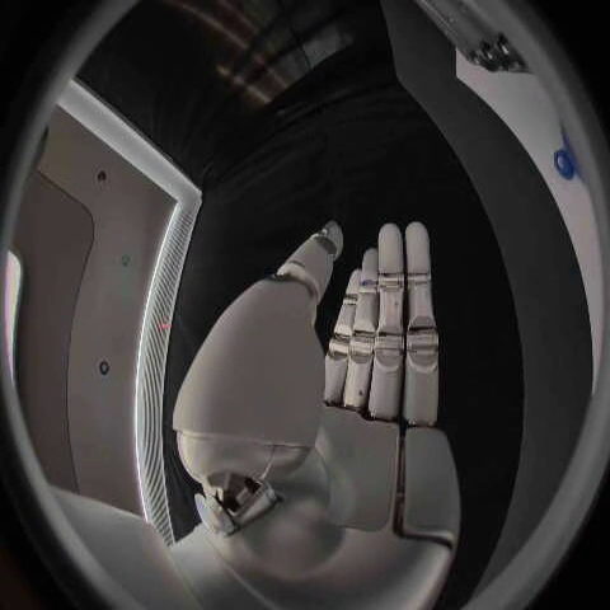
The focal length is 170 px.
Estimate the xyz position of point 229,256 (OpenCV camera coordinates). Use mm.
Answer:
(-490, -255, 1029)

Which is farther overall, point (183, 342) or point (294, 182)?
point (183, 342)

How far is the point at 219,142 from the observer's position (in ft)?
3.652

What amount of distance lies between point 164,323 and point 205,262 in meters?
0.704

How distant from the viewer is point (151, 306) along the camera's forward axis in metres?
1.235

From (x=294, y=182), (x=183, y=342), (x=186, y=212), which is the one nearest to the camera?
(x=294, y=182)

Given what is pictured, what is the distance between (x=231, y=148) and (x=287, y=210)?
95.9 cm

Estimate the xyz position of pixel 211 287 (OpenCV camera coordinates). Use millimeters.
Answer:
(-643, -97, 1076)

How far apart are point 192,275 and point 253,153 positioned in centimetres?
99.6

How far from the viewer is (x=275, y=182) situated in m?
0.957

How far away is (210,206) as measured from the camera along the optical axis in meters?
1.426

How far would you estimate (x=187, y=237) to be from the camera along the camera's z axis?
5.226ft

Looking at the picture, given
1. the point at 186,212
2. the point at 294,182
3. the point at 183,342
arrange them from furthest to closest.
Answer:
the point at 186,212
the point at 183,342
the point at 294,182

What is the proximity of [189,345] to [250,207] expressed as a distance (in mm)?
900

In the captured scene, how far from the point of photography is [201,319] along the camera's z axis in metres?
1.069

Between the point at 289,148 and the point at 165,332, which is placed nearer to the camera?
the point at 289,148

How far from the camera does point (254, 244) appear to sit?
91.2 centimetres

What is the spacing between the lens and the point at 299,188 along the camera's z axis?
832mm

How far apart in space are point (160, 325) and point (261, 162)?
1.470 meters

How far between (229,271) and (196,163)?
112.4 centimetres

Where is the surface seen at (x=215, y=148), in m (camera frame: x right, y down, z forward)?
(-0.789, -1.105, 1.147)

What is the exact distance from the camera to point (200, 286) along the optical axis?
1178 mm
